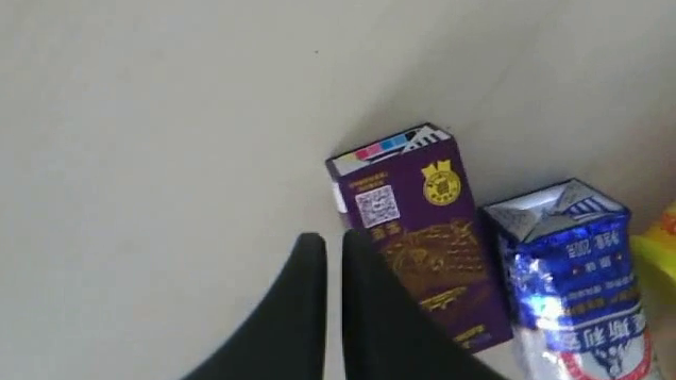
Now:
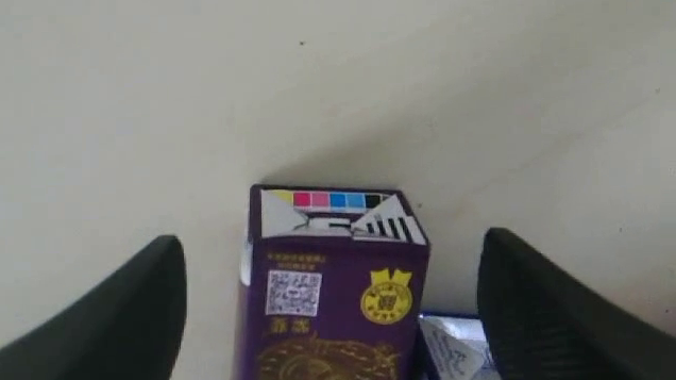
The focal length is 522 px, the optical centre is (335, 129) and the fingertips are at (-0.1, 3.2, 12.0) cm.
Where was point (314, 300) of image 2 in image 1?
[393, 205]
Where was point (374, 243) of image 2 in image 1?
[415, 150]
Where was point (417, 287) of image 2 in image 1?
[458, 169]
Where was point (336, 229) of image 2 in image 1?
[390, 156]
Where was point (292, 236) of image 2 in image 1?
[361, 168]
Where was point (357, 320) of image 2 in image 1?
[429, 208]
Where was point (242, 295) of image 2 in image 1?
[345, 221]
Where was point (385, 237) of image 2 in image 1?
[422, 146]
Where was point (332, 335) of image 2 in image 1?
[417, 227]
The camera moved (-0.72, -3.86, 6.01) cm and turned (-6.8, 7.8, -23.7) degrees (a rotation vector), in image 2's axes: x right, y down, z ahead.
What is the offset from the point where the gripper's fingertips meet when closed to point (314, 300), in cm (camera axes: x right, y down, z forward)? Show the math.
In image 1: (393, 205)
Lens distortion: small
With the camera's turn undone = (393, 205) rotated by (6.8, -7.8, 23.7) degrees = (301, 146)
Disparity in y = 146 − 300 = -154 px
Pixels from centre = 146 − 129 = 17 px
Depth = (focal length × move down − pixels from centre × move ahead) ÷ disparity = (522 × (-3.86) − 17 × 6.01) ÷ (-154) = (-2014.92 − 102.17) ÷ (-154) = -2117.09 ÷ (-154) = 13.7 cm
Right of the camera = (x − centre x) × depth ÷ focal length = (314 − 335) × 13.7 ÷ 522 = -0.6 cm
Down from the camera = (y − centre y) × depth ÷ focal length = (300 − 129) × 13.7 ÷ 522 = 4.5 cm
From the fingertips = (right, down, depth) − fingertips = (-0.6, 4.5, 13.7) − (-0.1, 3.2, 12.0) = (-0.5, 1.3, 1.7) cm
Between the fingers? maybe
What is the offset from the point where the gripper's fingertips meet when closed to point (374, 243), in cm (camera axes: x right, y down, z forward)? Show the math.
In image 1: (415, 150)
Lens distortion: small
With the camera's turn undone = (415, 150) rotated by (6.8, -7.8, 23.7) degrees = (343, 105)
Disparity in y = 105 − 243 = -138 px
Pixels from centre = 105 − 129 = -24 px
Depth = (focal length × move down − pixels from centre × move ahead) ÷ disparity = (522 × (-3.86) − (-24) × 6.01) ÷ (-138) = (-2014.92 − (-144.24)) ÷ (-138) = -1870.68 ÷ (-138) = 13.6 cm
Right of the camera = (x − centre x) × depth ÷ focal length = (374 − 335) × 13.6 ÷ 522 = 1.0 cm
Down from the camera = (y − centre y) × depth ÷ focal length = (243 − 129) × 13.6 ÷ 522 = 3.0 cm
From the fingertips = (right, down, depth) − fingertips = (1.0, 3.0, 13.6) − (-0.1, 3.2, 12.0) = (1.1, -0.2, 1.6) cm
Between the fingers? no
